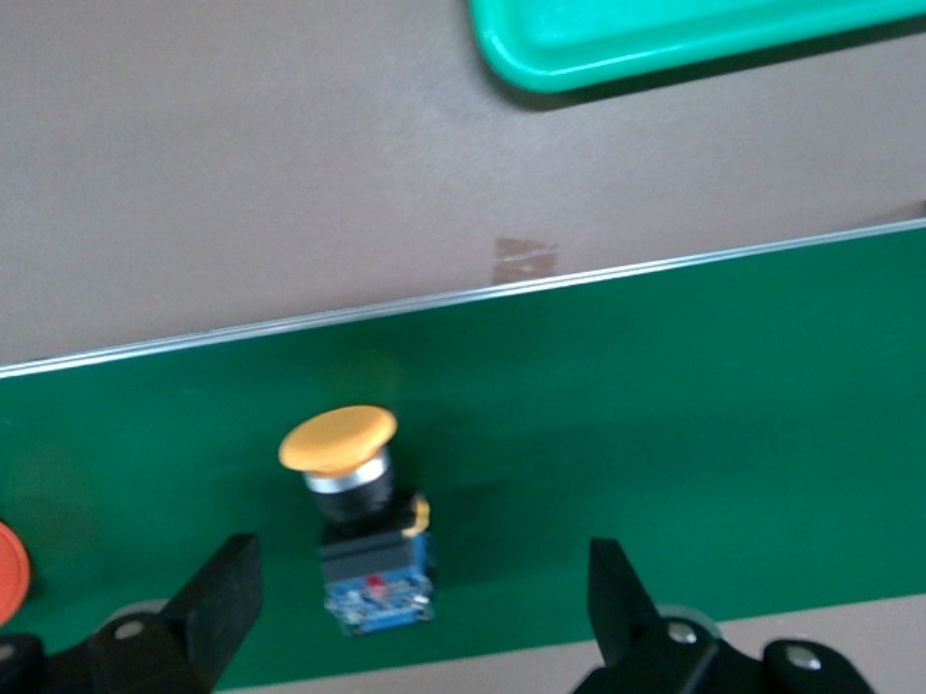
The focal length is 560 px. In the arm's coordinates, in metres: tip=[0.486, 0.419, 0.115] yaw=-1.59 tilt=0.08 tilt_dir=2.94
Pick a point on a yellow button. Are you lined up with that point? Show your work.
Yellow button: at (358, 512)
Going straight down, the gripper lands at: (438, 480)
Gap right in the image ≈ -0.024 m
Gap up in the image ≈ 0.003 m
Image right, in the arm's axes = (cos(yaw), sin(yaw)) = (cos(-1.59), sin(-1.59)) = (-0.019, -1.000)
Image up, in the arm's axes = (-sin(yaw), cos(yaw)) = (1.000, -0.019)
Move = gap right · image right + gap up · image up = -0.024 · (-0.019, -1.000) + 0.003 · (1.000, -0.019) = (0.003, 0.024) m
Goal = tip + move = (0.486, 0.419) + (0.003, 0.024) = (0.489, 0.443) m
Length of the move = √(0.003² + 0.024²) = 0.024 m
Lined up (within 0.02 m)? 0.024 ≥ 0.02, so no
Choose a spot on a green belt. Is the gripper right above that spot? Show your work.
Green belt: at (695, 435)
Going straight down, the gripper lands at: (438, 480)
Gap right in the image ≈ 0.097 m
Gap up in the image ≈ 0.017 m
Image right, in the arm's axes = (cos(yaw), sin(yaw)) = (cos(-1.59), sin(-1.59)) = (-0.019, -1.000)
Image up, in the arm's axes = (-sin(yaw), cos(yaw)) = (1.000, -0.019)
Move = gap right · image right + gap up · image up = 0.097 · (-0.019, -1.000) + 0.017 · (1.000, -0.019) = (0.015, -0.097) m
Goal = tip + move = (0.486, 0.419) + (0.015, -0.097) = (0.501, 0.322) m
Length of the move = √(0.015² + (-0.097)²) = 0.098 m
Lined up (within 0.02 m)? 0.098 ≥ 0.02, so no
